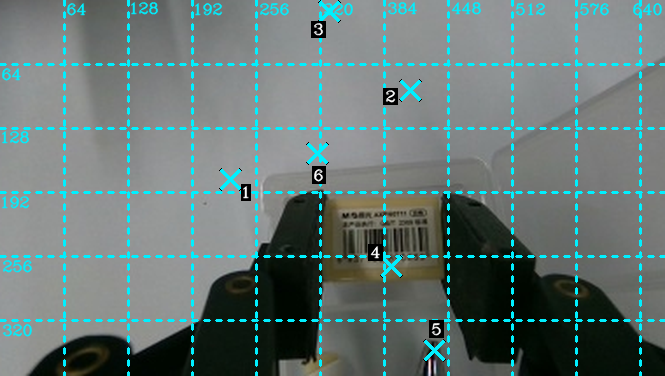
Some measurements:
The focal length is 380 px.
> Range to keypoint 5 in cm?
11.3
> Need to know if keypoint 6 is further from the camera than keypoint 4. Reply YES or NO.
YES
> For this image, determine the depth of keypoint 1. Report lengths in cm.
14.7
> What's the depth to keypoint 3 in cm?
16.9
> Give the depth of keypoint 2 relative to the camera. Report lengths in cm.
15.3
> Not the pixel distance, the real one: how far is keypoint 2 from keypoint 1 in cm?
7.9
